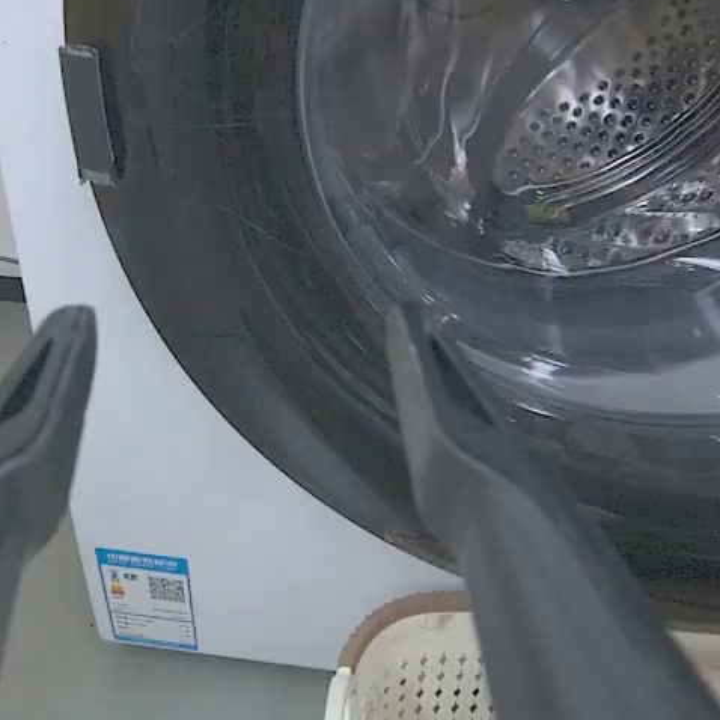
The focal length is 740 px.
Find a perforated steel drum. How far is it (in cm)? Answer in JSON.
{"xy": [625, 104], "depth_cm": 36.6}
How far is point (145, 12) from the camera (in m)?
0.307
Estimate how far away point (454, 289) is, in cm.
41.0
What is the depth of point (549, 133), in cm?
37.8
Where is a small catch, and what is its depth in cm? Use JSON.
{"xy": [86, 113], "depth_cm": 32.3}
